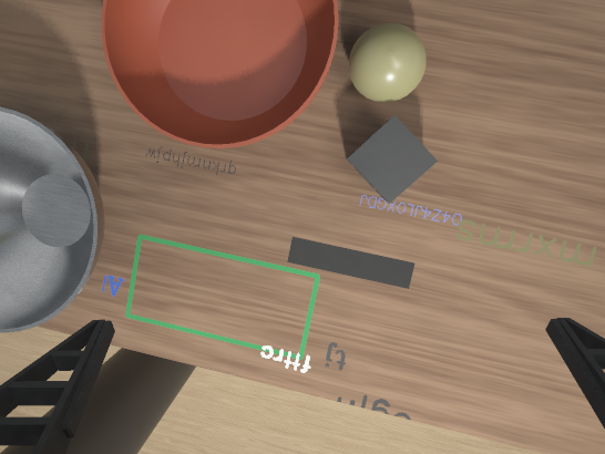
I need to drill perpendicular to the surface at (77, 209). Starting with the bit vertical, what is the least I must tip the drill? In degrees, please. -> 0°.
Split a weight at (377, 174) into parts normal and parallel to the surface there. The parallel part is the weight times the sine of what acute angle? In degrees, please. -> 0°.
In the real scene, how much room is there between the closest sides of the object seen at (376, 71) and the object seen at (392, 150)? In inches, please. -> 0.3in.
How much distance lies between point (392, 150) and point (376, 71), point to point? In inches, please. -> 1.6in.
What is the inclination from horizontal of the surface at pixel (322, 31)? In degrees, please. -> 57°.
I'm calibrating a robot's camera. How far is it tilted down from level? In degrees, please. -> 81°.
